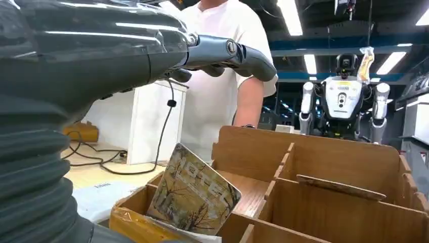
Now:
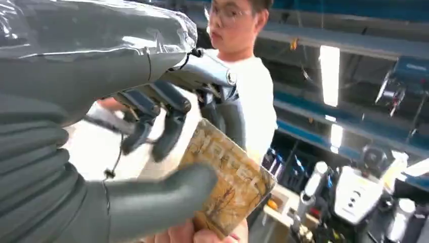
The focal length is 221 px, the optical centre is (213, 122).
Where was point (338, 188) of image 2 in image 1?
[327, 96]
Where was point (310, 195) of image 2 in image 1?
[307, 112]
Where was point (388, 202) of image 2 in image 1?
[368, 92]
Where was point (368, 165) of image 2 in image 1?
[344, 69]
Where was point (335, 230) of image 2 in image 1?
[335, 132]
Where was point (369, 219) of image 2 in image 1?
[358, 111]
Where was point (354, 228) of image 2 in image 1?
[349, 122]
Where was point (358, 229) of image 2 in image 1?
[352, 122]
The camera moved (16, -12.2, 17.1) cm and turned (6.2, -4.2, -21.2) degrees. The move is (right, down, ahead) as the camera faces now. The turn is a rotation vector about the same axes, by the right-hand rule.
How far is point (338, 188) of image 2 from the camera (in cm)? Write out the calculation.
In image 1: (327, 96)
Lens distortion: small
With the camera's turn undone = (327, 96) rotated by (-6.2, 4.2, 21.2) degrees = (346, 167)
Disparity in y = 167 − 188 = -21 px
Pixels from centre = 167 − 122 = 45 px
Depth = (focal length × move down − pixels from centre × move ahead) / disparity = (221 × (-12.2) − 45 × 17.1) / (-21) = (-2696.2 − 769.5) / (-21) = -3465.7 / (-21) = 165.0 cm
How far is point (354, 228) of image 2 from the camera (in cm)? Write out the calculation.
In image 1: (349, 122)
Lens distortion: small
With the camera's turn undone = (349, 122) rotated by (-6.2, 4.2, 21.2) degrees = (360, 202)
Disparity in y = 202 − 228 = -26 px
Pixels from centre = 202 − 122 = 80 px
Depth = (focal length × move down − pixels from centre × move ahead) / disparity = (221 × (-12.2) − 80 × 17.1) / (-26) = (-2696.2 − 1368) / (-26) = -4064.2 / (-26) = 156.3 cm
